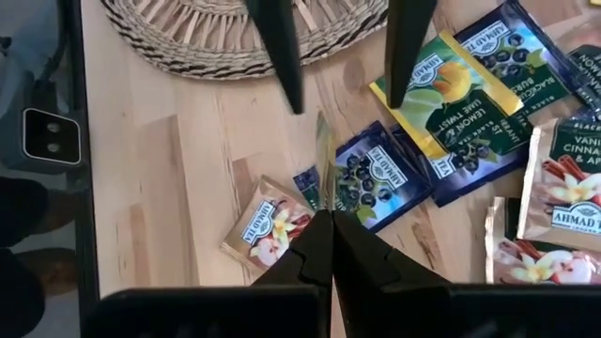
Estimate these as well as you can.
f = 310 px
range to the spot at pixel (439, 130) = 20 centimeters
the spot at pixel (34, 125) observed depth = 24 centimeters
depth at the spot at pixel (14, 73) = 26 centimeters
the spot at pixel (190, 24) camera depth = 26 centimeters
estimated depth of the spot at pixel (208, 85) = 25 centimeters
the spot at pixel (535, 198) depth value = 18 centimeters
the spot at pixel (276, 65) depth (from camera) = 11 centimeters
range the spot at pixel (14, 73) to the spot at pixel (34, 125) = 6 centimeters
